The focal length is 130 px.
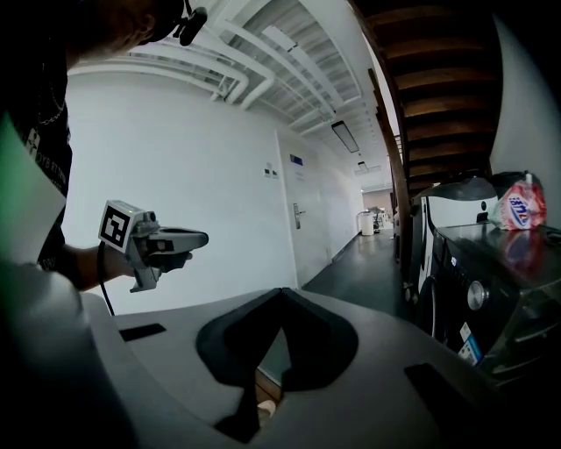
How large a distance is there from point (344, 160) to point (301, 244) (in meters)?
3.410

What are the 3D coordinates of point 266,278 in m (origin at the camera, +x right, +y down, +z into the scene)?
(-0.142, 0.532, 1.272)

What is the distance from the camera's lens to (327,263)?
228.9 centimetres

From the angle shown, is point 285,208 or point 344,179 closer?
point 285,208

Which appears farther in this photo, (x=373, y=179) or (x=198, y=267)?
(x=373, y=179)

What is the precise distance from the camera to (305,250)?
1795 mm

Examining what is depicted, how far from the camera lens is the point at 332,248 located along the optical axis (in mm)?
2516

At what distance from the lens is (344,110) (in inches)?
63.87

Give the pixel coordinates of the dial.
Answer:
(476,294)

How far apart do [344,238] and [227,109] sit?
327.8cm

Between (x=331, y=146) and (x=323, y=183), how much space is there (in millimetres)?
1287

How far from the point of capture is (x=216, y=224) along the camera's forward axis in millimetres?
960

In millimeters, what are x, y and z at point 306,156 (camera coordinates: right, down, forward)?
(417, -1138, 2040)

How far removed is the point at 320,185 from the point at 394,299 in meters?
2.027

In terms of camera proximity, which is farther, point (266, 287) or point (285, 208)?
point (285, 208)

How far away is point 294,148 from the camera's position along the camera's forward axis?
5.938 feet

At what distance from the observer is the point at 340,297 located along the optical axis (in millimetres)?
1355

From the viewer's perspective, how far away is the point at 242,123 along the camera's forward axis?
1.165m
